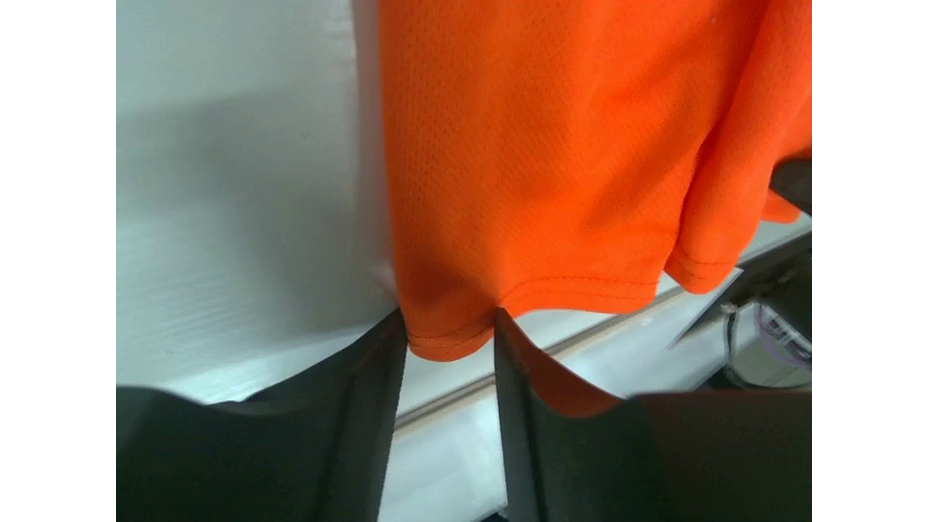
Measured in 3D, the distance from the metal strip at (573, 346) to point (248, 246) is 20.5cm.
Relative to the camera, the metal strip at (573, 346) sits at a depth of 25.8cm.
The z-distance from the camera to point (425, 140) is 9.2cm.
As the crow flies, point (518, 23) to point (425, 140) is 2.9cm.
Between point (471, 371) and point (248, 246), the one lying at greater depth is point (471, 371).
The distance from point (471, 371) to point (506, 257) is 9.8cm.
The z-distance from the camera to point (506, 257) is 13.4cm.
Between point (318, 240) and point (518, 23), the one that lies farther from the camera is point (318, 240).
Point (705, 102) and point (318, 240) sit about 11.1cm from each other.
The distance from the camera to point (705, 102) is 11.8cm.
